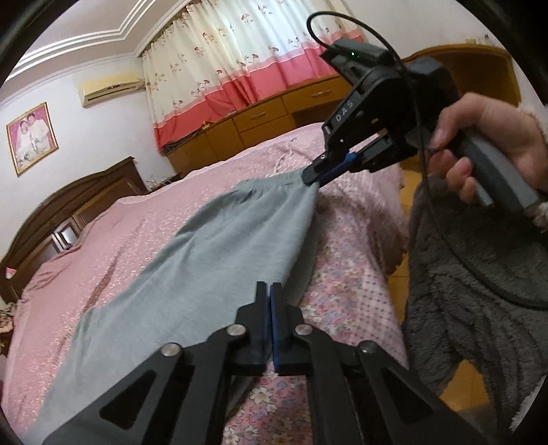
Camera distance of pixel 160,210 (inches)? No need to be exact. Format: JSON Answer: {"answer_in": 21}
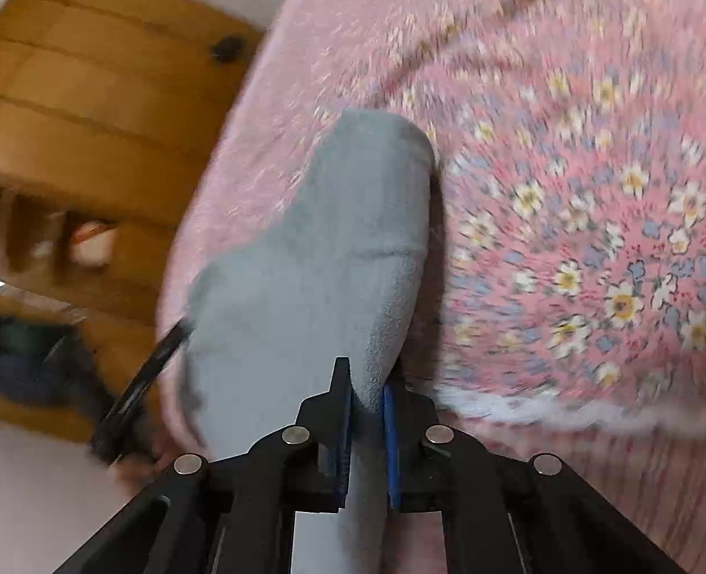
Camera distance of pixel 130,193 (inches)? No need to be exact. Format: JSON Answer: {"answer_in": 68}
